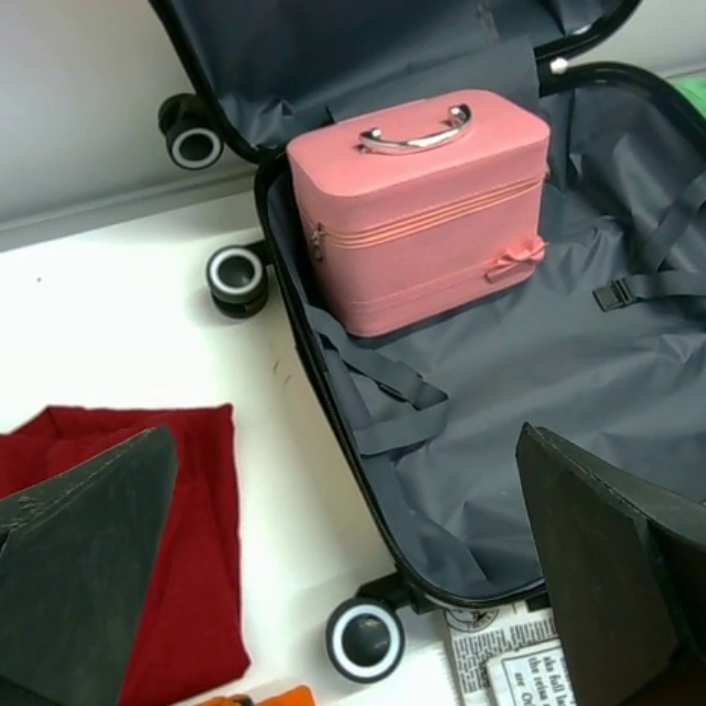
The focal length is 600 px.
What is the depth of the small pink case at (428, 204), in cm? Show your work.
Real size ≈ 20.4 cm
Edge pixels: (307, 245), (547, 165)
Size in pixels = √((547 - 307)² + (245 - 165)²) = 253 px
Distance from the camera = focal length × real size / size in pixels = 600 × 20.4 / 253 = 48.4 cm
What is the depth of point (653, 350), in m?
0.530
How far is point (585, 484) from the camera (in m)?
0.103
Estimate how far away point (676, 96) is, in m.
0.550
